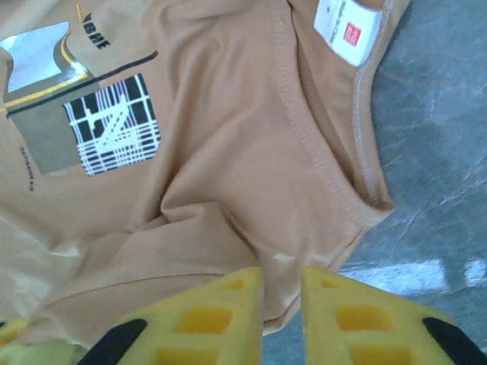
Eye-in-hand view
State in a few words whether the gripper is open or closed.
slightly open
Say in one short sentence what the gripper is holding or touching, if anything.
The gripper does not appear to be holding anything, though its fingertips are over the edge of the tan garment.
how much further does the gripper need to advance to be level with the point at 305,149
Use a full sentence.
Along the gripper's pointing direction, the point at 305,149 lies ahead of the fingertips by 10.7 centimetres.
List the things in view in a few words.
tan printed garment, dark grey surface, yellow gripper fingers
